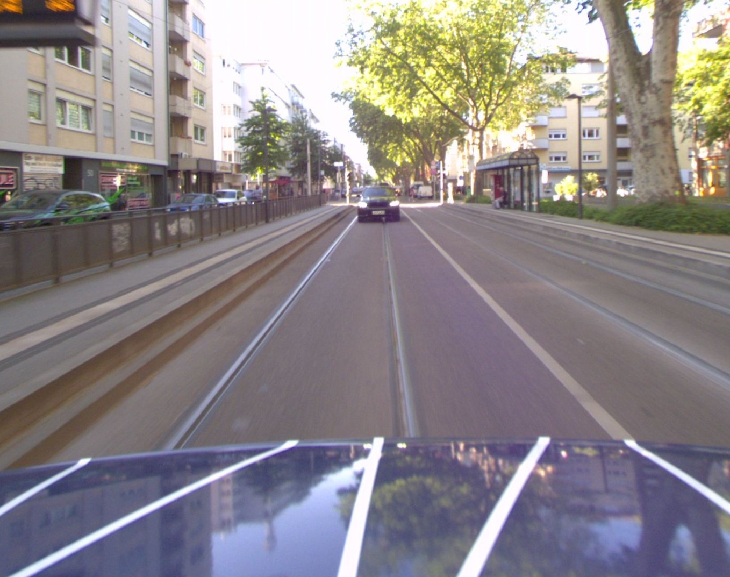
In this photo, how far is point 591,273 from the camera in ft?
29.9

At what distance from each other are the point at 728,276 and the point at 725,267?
850 mm

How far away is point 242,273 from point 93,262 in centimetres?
236

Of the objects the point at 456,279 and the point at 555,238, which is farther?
the point at 555,238

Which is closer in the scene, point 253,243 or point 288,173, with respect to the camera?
point 253,243

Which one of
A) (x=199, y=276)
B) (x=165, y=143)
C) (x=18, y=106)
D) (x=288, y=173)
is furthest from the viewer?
(x=288, y=173)

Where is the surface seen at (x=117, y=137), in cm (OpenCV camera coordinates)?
(-1267, -776, 2449)

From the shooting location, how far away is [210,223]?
13.3 meters

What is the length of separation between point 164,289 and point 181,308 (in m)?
1.43

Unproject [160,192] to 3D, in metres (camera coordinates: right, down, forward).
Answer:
(-12.90, -6.17, 30.70)

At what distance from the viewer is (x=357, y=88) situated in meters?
55.6

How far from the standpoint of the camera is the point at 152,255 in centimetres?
1006

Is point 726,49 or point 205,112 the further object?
point 205,112

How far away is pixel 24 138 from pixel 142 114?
9556 millimetres

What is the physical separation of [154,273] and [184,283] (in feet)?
4.21

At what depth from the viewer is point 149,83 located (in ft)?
89.8

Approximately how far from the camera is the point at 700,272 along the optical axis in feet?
24.7

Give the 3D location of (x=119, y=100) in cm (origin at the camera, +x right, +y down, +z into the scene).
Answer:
(-1265, -965, 2418)

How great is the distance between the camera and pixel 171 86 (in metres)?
32.8

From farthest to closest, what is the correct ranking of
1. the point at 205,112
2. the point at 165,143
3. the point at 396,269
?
1. the point at 205,112
2. the point at 165,143
3. the point at 396,269

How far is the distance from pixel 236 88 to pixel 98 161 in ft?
116

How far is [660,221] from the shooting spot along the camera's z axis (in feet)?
41.1

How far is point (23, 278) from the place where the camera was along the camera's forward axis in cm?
655
